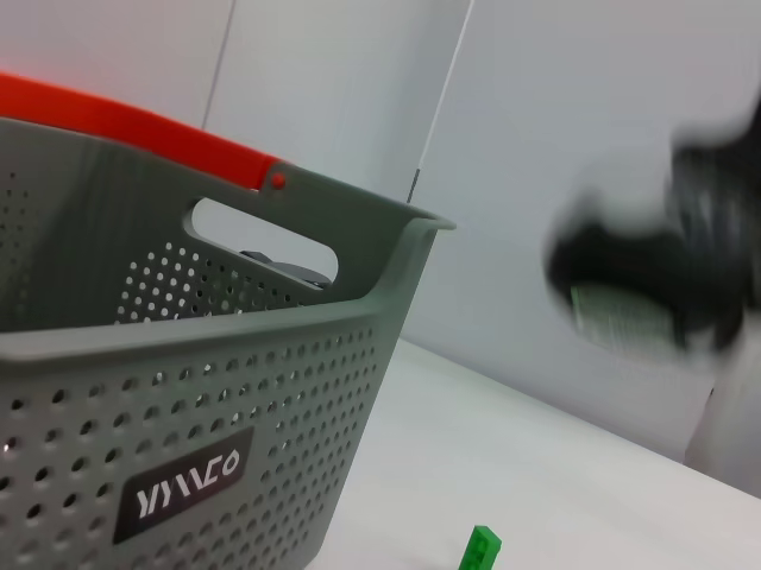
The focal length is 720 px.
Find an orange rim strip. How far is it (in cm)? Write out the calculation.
Location: (131, 125)
Endpoints: (130, 145), (141, 110)
Span in the image = sqrt((141 - 130)**2 + (145 - 110)**2) = 37 px
Actual span ~ 2.3 cm
Distance = focal length * actual span / span in the image = 720 * 2.3 / 37 = 44.8 cm
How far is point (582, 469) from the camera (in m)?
0.641
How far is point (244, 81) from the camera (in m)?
0.560
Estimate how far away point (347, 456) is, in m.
0.354
